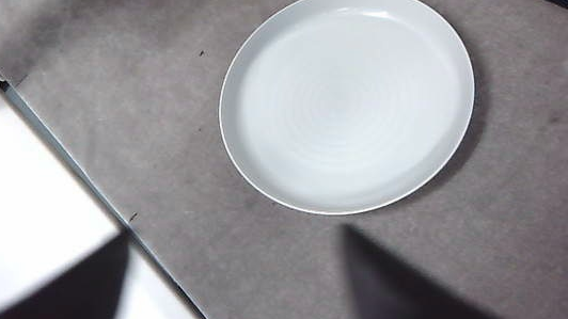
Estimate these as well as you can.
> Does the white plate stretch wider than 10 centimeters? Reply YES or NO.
YES
